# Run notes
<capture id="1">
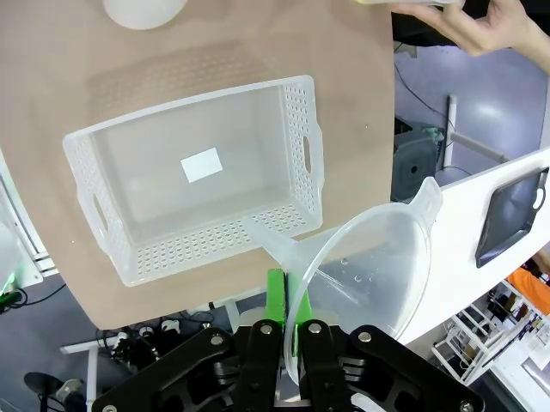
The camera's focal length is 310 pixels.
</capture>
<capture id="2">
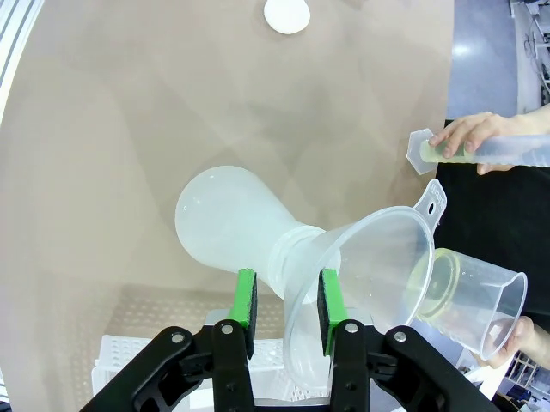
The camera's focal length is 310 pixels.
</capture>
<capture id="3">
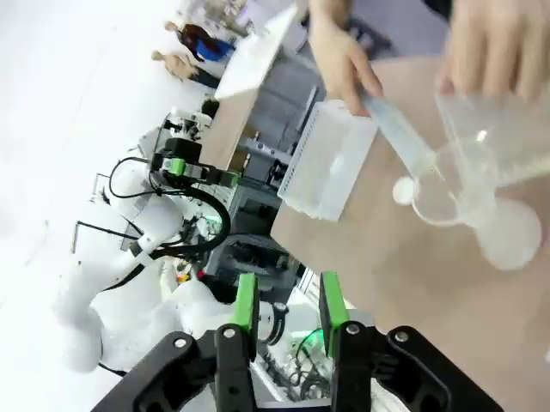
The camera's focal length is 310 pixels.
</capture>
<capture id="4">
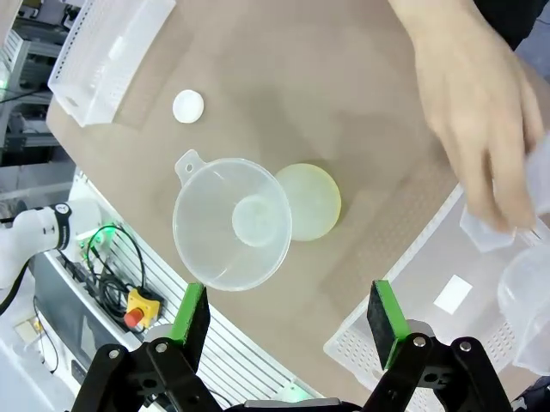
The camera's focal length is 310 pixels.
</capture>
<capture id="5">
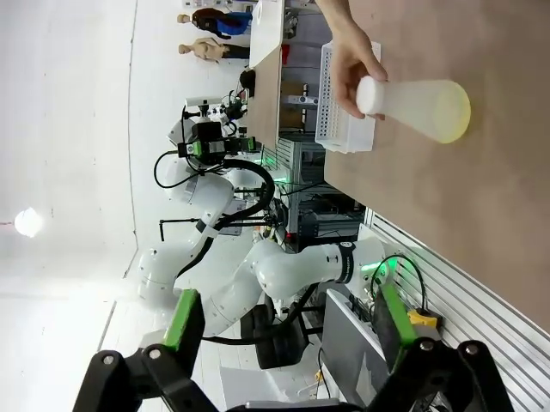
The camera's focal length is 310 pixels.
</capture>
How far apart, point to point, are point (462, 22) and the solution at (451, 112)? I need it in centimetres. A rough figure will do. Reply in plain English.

I'd say 18 centimeters.

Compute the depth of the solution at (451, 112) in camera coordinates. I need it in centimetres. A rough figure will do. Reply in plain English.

41 centimeters, roughly.

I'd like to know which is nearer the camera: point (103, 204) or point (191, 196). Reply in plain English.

Point (191, 196), by the look of it.

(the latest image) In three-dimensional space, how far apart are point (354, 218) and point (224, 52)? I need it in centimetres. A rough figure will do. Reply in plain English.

approx 328 centimeters

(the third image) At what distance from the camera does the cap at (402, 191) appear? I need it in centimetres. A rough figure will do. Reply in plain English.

It's 58 centimeters away.

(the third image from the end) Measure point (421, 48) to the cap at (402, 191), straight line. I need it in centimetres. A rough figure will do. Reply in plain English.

Roughly 177 centimeters in a straight line.

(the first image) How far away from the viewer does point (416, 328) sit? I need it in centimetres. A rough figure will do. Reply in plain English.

Depth: 91 centimeters.

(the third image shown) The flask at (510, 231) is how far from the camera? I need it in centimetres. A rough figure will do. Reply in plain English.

Around 37 centimeters.

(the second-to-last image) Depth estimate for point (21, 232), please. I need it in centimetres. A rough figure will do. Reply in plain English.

Estimated at 54 centimeters.

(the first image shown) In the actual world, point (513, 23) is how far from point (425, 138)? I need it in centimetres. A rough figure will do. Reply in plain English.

Somewhere around 102 centimeters.

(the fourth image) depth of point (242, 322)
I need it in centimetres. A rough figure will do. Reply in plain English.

50 centimeters from the camera.

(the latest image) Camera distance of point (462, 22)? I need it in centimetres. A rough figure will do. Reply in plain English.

Looks like 39 centimeters.

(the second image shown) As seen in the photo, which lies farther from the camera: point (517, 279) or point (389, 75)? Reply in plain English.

I'd go with point (389, 75).

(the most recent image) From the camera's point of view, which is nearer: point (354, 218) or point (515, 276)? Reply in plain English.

Point (515, 276) sits closer.

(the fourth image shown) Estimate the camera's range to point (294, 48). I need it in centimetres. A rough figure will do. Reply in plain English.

Roughly 40 centimeters from the viewpoint.

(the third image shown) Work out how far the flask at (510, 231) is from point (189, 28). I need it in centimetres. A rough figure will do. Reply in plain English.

Roughly 417 centimeters in a straight line.

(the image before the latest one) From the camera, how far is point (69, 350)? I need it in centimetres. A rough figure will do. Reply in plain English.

It's roughly 92 centimeters from the lens.

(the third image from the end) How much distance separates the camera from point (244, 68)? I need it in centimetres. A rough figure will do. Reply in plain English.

198 centimeters, roughly.

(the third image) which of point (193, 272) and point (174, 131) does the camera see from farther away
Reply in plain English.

The more distant is point (193, 272).

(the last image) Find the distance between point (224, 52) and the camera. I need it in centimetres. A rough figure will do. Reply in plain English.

412 centimeters, roughly.

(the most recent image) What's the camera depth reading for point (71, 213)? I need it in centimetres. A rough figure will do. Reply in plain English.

Close to 437 centimeters.

